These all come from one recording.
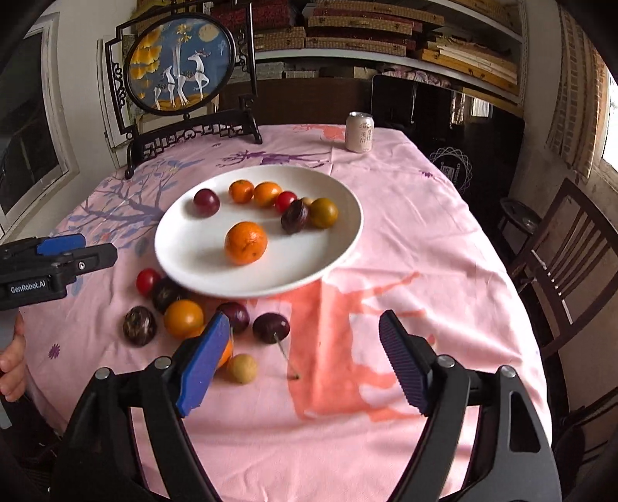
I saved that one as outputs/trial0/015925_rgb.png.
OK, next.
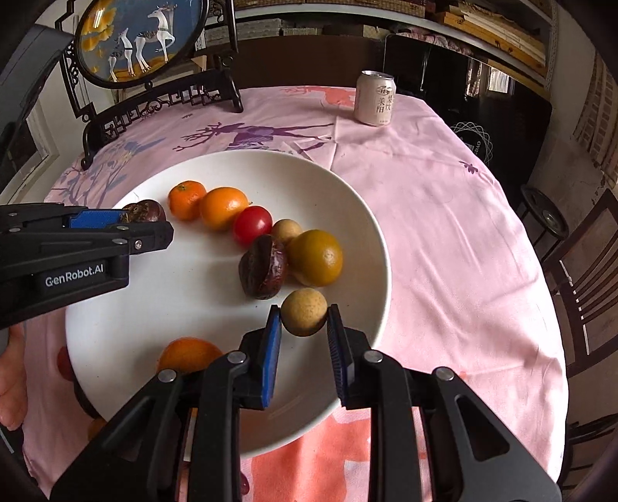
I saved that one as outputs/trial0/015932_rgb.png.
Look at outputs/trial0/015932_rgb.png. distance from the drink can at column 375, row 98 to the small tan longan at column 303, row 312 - 14 inches
